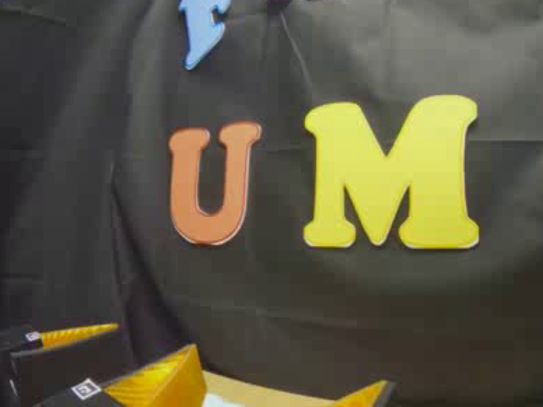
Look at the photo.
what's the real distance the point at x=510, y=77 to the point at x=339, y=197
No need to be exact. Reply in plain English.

About 16 in, straight-line.

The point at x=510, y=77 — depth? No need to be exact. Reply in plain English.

Roughly 29 in from the viewpoint.

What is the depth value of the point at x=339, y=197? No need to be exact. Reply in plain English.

35 in.

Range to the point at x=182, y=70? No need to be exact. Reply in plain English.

I'd estimate 42 in.

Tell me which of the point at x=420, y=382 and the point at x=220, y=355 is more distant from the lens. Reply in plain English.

the point at x=220, y=355

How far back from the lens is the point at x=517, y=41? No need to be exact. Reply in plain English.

I'd say 29 in.

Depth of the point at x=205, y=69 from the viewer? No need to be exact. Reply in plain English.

Somewhere near 41 in.

